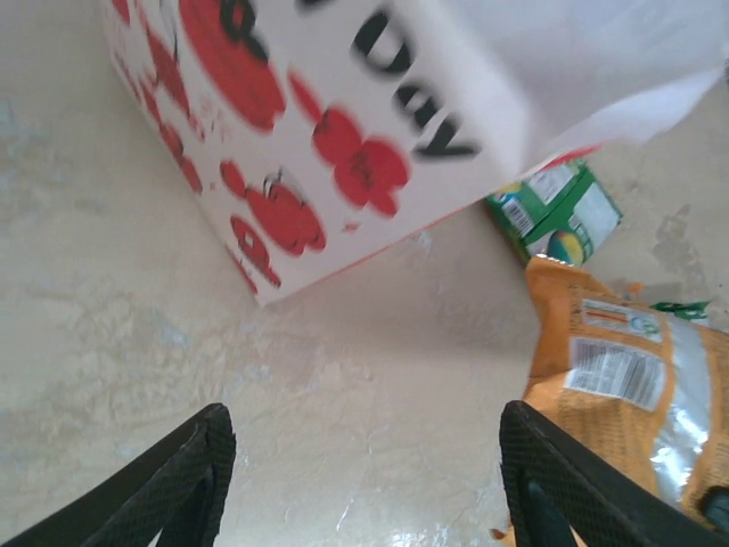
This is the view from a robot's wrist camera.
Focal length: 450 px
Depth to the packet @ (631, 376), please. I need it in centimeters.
21.6 centimeters
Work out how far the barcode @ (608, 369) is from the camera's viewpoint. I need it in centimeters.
21.8 centimeters
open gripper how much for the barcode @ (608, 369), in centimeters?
2.7 centimeters
